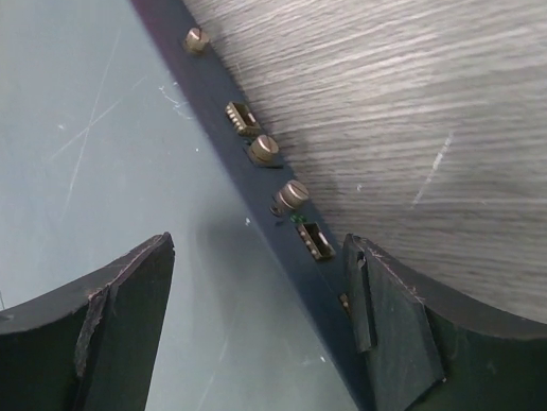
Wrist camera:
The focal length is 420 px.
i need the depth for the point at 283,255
14.1 cm.
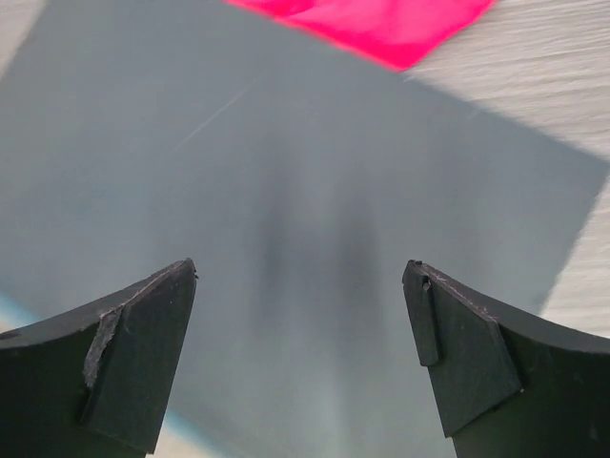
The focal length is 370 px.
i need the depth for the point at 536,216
23.7 cm.
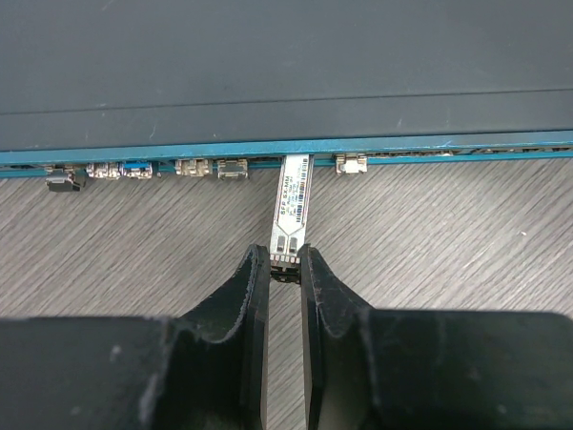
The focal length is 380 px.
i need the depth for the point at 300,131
14.7 cm.
